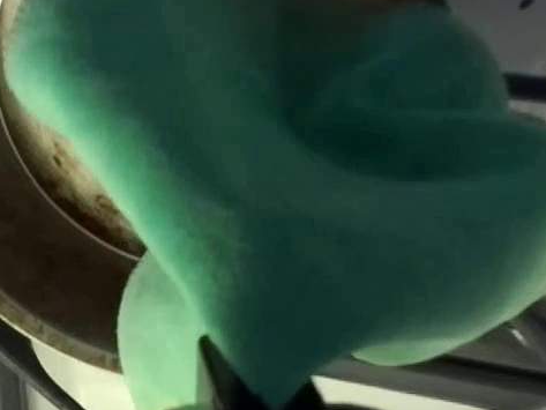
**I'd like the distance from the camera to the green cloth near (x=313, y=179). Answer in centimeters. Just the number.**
16.0

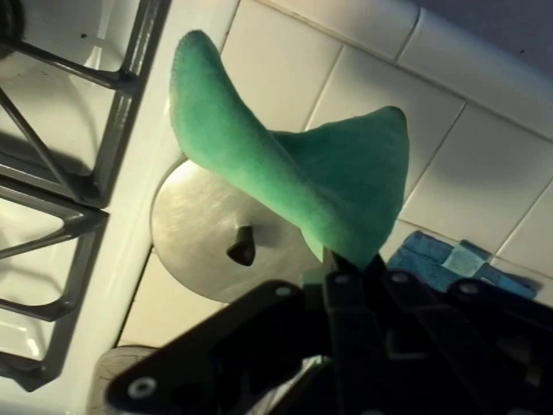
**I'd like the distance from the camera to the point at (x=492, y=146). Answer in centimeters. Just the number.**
35.5

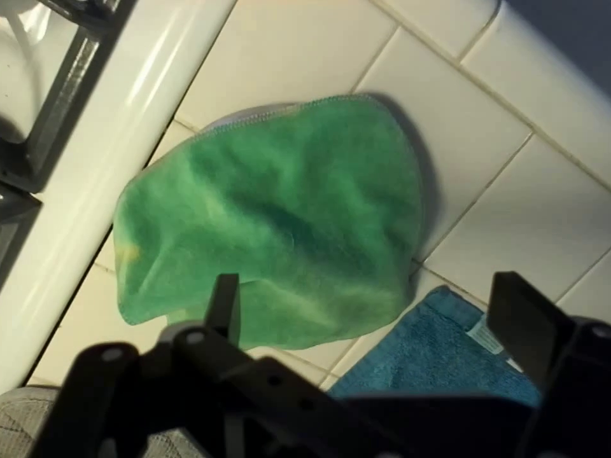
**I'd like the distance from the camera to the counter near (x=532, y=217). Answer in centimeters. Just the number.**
32.4

